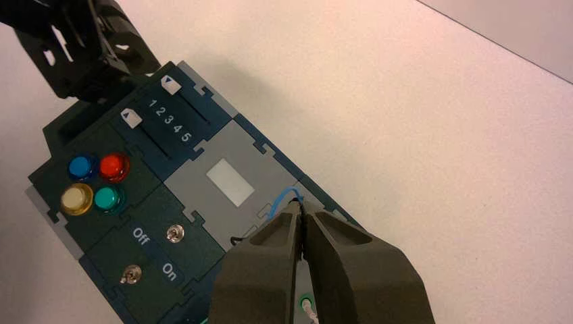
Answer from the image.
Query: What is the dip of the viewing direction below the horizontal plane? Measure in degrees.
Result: 73
